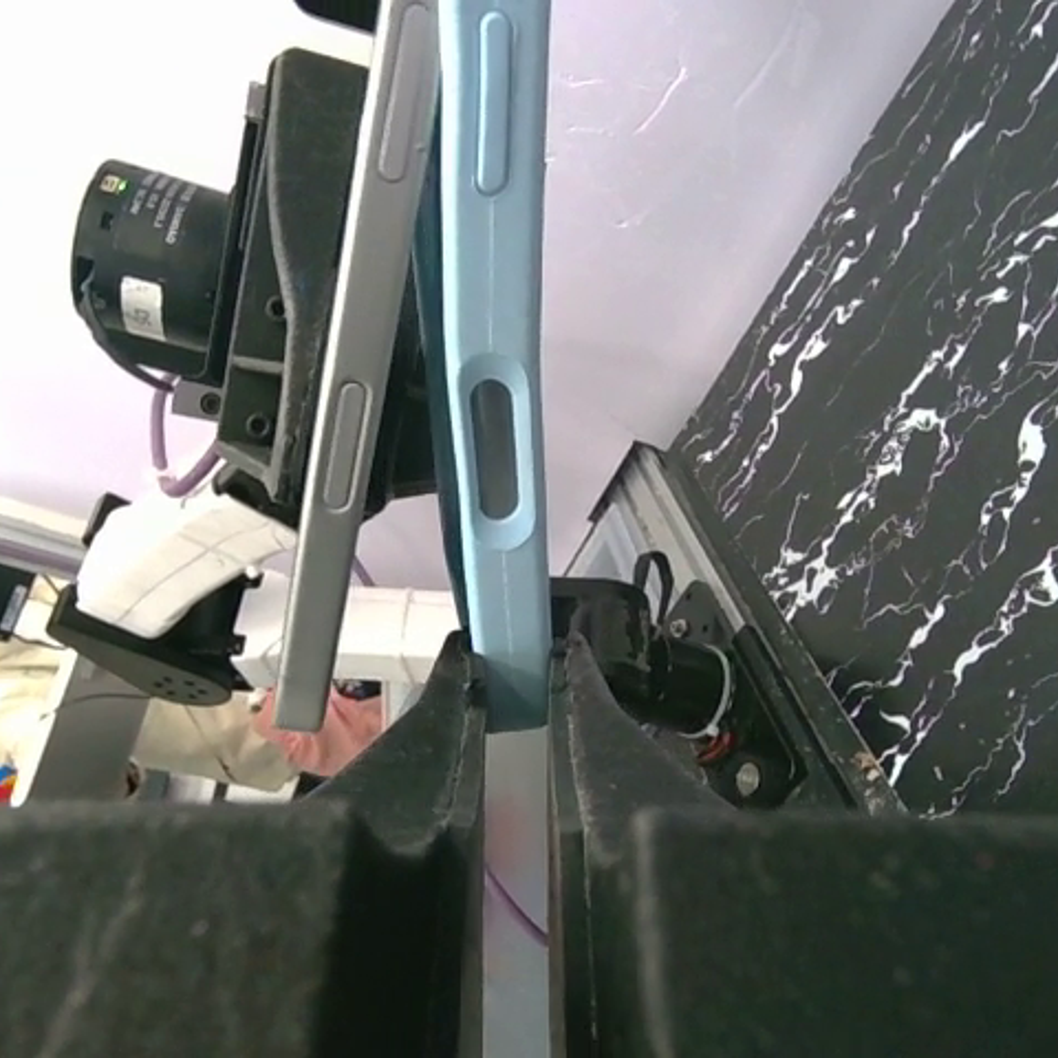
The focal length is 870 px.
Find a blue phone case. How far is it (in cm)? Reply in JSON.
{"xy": [494, 42], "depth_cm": 10.4}
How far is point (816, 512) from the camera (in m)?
0.572
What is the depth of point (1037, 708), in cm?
39.0
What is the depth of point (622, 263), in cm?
73.3
